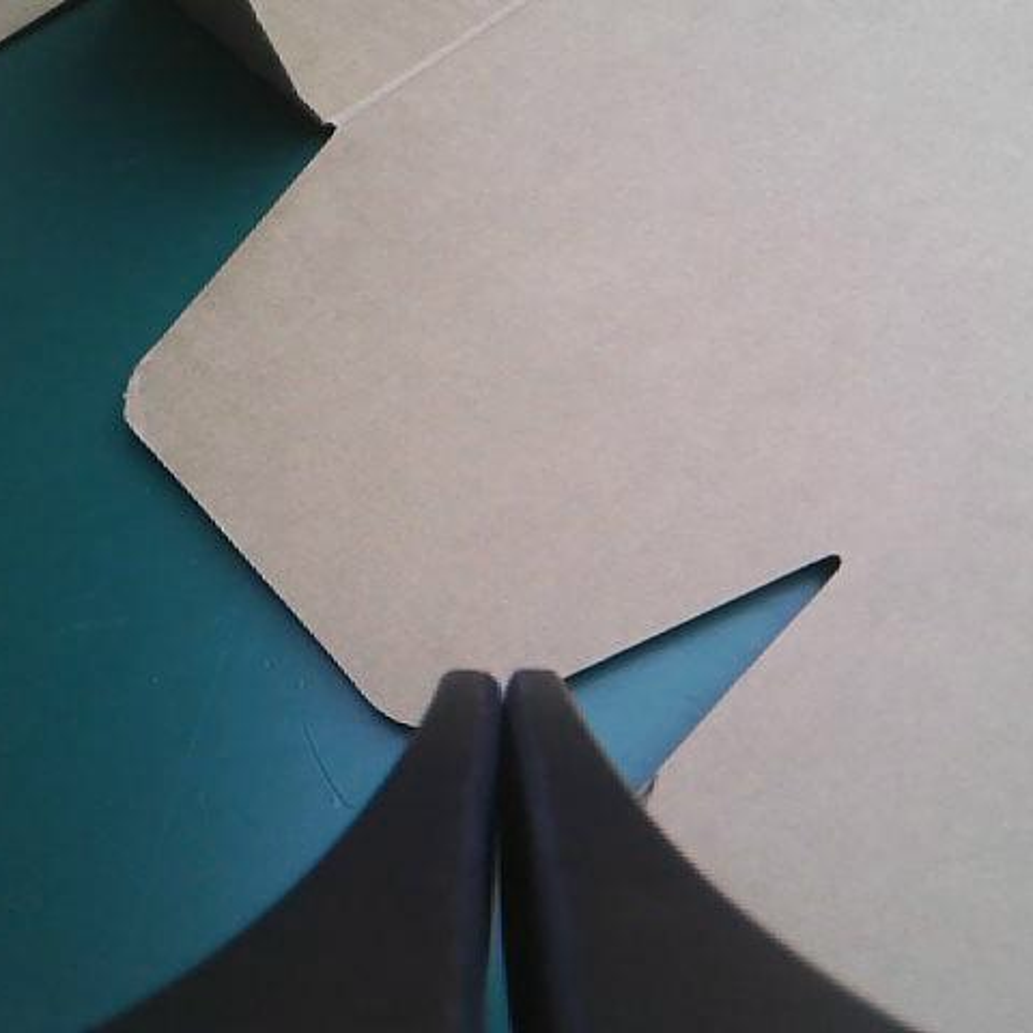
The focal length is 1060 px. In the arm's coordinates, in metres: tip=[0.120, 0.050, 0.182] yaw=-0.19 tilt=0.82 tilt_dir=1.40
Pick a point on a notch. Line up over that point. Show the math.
Notch: at (747, 614)
Going straight down, the gripper lands at: (500, 856)
Offset right in the picture ≈ 0.054 m
Offset up in the picture ≈ 0.051 m
Picture right, in the arm's axes = (cos(yaw), sin(yaw)) = (cos(-0.19), sin(-0.19)) = (0.982, -0.189)
Picture up, in the arm's axes = (-sin(yaw), cos(yaw)) = (0.189, 0.982)
Move = offset right · picture right + offset up · picture up = 0.054 · (0.982, -0.189) + 0.051 · (0.189, 0.982) = (0.063, 0.040) m
Goal = tip + move = (0.120, 0.050) + (0.063, 0.040) = (0.183, 0.090) m
Length of the move = √(0.063² + 0.040²) = 0.075 m
Already lined up (within 0.02 m)? 0.075 ≥ 0.02, so no
